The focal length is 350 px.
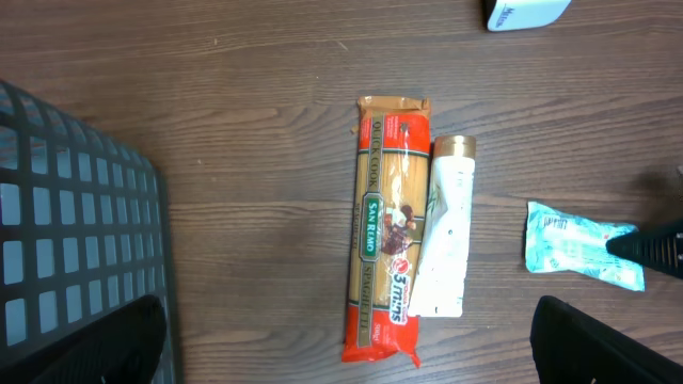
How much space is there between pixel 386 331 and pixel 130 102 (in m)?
0.446

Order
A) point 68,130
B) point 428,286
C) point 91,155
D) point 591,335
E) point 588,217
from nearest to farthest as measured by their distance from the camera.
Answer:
point 591,335
point 68,130
point 91,155
point 428,286
point 588,217

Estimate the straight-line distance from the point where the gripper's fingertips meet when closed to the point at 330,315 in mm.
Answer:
357

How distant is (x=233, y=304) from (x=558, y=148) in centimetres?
45.6

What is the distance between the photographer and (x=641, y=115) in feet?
1.410

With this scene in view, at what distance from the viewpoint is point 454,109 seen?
1.455 ft

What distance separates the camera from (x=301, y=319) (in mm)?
434

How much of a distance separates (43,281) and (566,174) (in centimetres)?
52.5

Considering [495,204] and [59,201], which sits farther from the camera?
[495,204]

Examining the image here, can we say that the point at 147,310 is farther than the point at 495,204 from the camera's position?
No

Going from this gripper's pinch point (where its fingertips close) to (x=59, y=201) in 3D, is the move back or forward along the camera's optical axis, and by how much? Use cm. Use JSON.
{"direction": "forward", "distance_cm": 15.7}

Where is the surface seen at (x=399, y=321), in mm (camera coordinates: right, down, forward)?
(64, 144, 387)

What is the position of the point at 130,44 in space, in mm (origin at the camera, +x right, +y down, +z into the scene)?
(-294, -207, 477)

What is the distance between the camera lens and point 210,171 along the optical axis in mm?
455

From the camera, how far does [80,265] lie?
0.266 meters

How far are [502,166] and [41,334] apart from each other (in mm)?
466

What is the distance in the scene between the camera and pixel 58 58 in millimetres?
481

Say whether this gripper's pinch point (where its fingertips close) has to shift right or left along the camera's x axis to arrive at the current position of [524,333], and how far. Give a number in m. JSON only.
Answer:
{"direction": "right", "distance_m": 0.049}

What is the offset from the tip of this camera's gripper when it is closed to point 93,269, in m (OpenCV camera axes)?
(-0.201, 0.028, 0.183)

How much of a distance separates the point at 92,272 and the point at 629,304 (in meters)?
0.568

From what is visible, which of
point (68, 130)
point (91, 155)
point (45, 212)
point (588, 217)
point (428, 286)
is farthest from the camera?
point (588, 217)

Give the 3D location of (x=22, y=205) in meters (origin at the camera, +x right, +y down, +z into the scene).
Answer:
(-0.205, 0.008, 0.220)

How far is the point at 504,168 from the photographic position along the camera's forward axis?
0.434 meters

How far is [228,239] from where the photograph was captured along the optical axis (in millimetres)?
447

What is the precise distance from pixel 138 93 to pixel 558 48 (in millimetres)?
561

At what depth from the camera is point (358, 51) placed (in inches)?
17.99

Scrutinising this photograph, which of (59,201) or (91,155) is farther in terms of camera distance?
(91,155)
